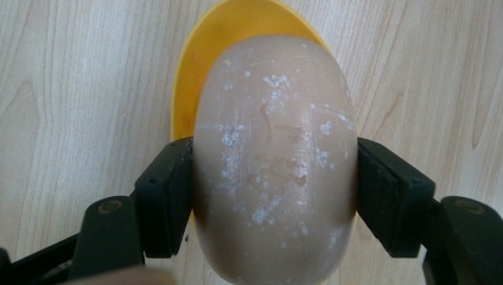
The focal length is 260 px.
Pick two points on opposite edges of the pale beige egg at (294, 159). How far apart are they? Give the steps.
Physical span ≈ 5.1 cm
Endpoints: (195, 159), (356, 159)
Apparent span = 356 − 195 = 161 px
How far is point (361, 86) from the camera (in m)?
0.158
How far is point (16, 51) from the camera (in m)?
0.149
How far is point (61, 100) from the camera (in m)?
0.152
